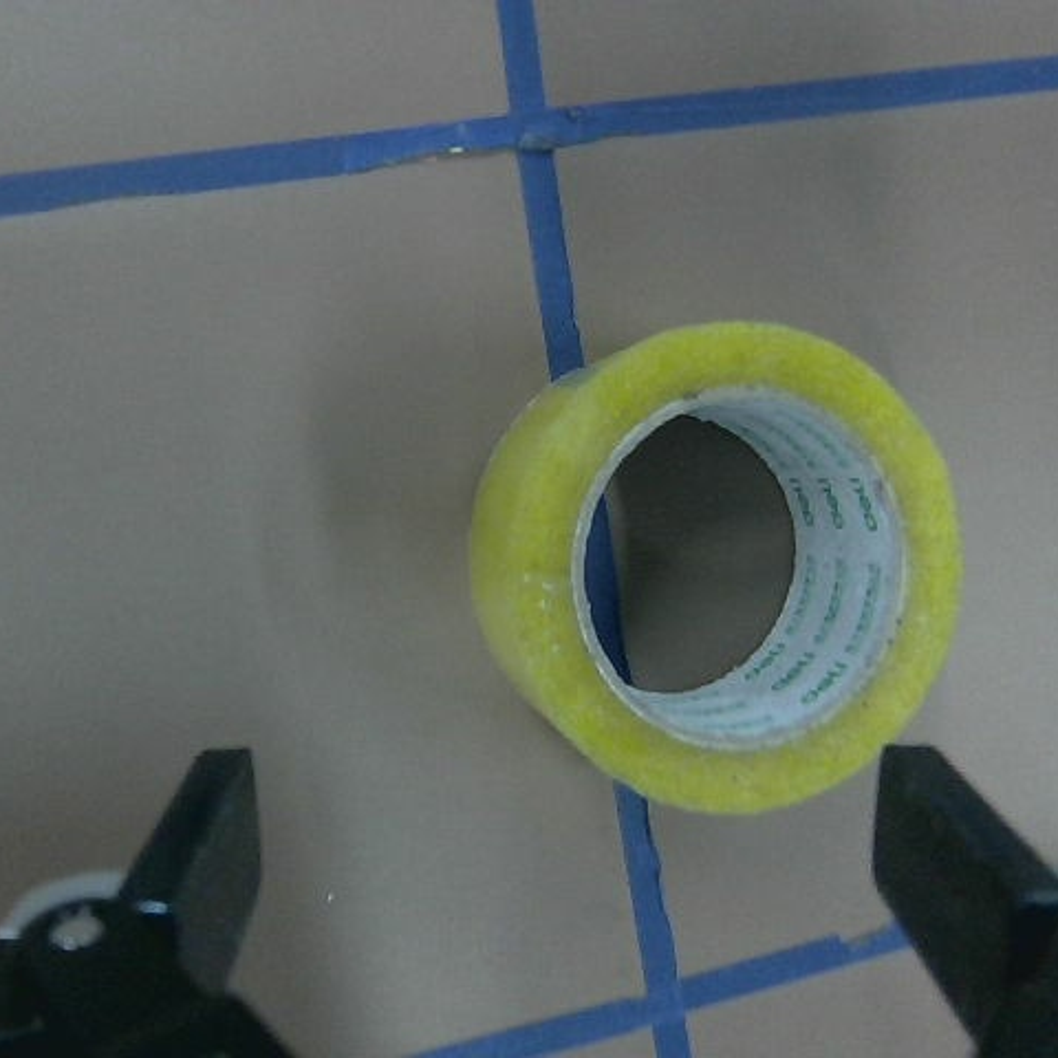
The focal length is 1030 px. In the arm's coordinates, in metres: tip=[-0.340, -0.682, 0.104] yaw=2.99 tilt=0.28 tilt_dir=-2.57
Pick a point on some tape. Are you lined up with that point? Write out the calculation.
Tape: at (527, 598)
Spot straight below the gripper: (454, 666)
Offset right in the picture ≈ 0.008 m
Offset up in the picture ≈ 0.022 m
Picture right, in the arm's axes = (cos(yaw), sin(yaw)) = (cos(2.99), sin(2.99)) = (-0.989, 0.151)
Picture up, in the arm's axes = (-sin(yaw), cos(yaw)) = (-0.151, -0.989)
Move = offset right * picture right + offset up * picture up = 0.008 * (-0.989, 0.151) + 0.022 * (-0.151, -0.989) = (-0.011, -0.021) m
New position = tip + move = (-0.340, -0.682) + (-0.011, -0.021) = (-0.351, -0.703) m
Distance to move = sqrt((-0.011)^2 + (-0.021)^2) = 0.024 m
Lined up (within 0.02 m)? 0.024 >= 0.02, so no
